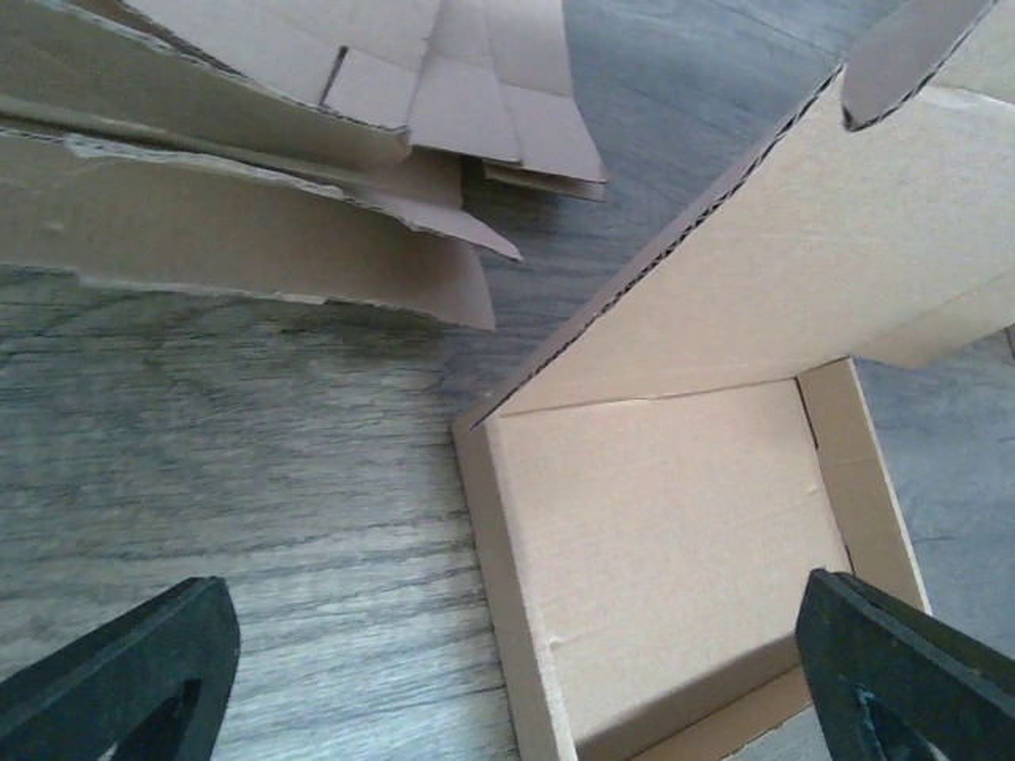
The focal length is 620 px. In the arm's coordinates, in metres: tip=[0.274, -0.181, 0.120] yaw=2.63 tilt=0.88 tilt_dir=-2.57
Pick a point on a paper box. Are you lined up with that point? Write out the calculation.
Paper box: at (677, 458)
Going straight down, the gripper lands at: (337, 601)
Offset right in the image ≈ 0.141 m
Offset up in the image ≈ 0.056 m
Image right, in the arm's axes = (cos(yaw), sin(yaw)) = (cos(2.63), sin(2.63)) = (-0.872, 0.490)
Image up, in the arm's axes = (-sin(yaw), cos(yaw)) = (-0.490, -0.872)
Move = offset right × image right + offset up × image up = 0.141 × (-0.872, 0.490) + 0.056 × (-0.490, -0.872) = (-0.150, 0.020) m
New position = tip + move = (0.274, -0.181) + (-0.150, 0.020) = (0.124, -0.161) m
Distance to move = √((-0.150)² + 0.020²) = 0.151 m
Lined up (within 0.02 m)? 0.151 ≥ 0.02, so no
